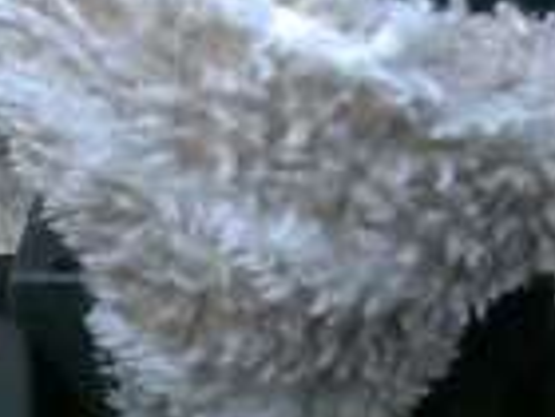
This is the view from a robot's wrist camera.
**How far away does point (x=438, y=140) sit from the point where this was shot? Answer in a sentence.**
Point (x=438, y=140) is at a depth of 6.5 cm.

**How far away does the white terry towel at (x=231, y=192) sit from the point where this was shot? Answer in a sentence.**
The white terry towel at (x=231, y=192) is at a depth of 6.7 cm.

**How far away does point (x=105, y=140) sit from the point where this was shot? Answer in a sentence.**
Point (x=105, y=140) is at a depth of 6.9 cm.

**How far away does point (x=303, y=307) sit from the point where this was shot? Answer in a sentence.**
Point (x=303, y=307) is at a depth of 6.7 cm.

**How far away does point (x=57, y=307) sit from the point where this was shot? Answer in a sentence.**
Point (x=57, y=307) is at a depth of 7.6 cm.

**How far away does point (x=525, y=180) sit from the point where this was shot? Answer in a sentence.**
Point (x=525, y=180) is at a depth of 6.8 cm.

